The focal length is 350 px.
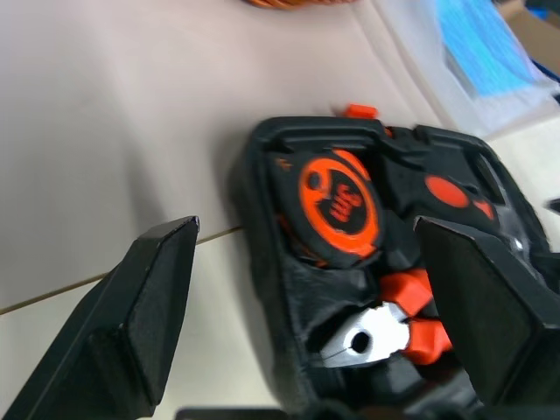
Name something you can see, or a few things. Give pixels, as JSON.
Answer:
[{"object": "small orange latch", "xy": [359, 110]}]

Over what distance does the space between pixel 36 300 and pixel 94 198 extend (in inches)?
1.57

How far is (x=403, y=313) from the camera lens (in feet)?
0.51

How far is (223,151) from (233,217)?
0.110ft

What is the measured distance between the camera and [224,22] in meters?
0.20

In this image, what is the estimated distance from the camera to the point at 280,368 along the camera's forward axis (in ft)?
0.41

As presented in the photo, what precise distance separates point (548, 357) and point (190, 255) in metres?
0.08

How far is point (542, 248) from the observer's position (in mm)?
247

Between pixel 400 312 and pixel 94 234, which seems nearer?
pixel 94 234

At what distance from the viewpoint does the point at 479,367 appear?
0.242 feet

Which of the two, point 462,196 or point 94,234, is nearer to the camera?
point 94,234

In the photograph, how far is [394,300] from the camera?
155mm

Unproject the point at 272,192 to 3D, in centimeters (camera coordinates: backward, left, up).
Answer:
(-14.2, 0.2, 0.8)

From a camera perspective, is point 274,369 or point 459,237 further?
point 274,369

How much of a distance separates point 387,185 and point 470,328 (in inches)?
4.65

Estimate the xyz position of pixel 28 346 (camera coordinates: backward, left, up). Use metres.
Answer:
(-0.103, 0.076, -0.041)

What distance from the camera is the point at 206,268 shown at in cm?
14.1

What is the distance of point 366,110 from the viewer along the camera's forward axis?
22.8cm
